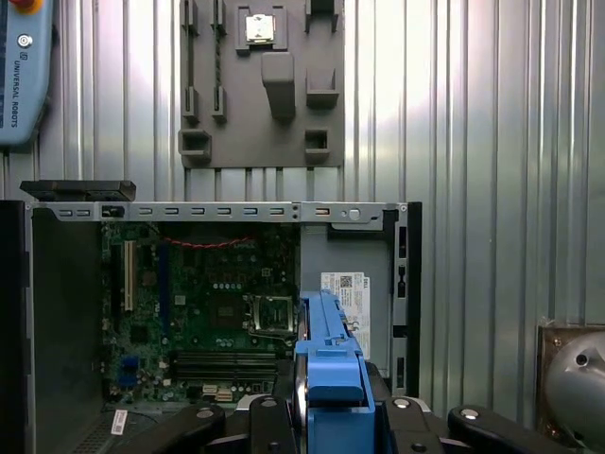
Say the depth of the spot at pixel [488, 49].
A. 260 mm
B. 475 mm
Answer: B
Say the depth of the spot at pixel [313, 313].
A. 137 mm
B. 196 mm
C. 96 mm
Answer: B
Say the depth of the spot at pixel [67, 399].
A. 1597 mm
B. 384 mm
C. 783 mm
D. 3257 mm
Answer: B
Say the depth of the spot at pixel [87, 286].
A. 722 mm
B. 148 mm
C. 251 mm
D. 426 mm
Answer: D
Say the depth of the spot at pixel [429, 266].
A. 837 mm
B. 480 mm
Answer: B
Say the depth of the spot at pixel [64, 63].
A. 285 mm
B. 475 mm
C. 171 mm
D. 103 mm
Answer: B
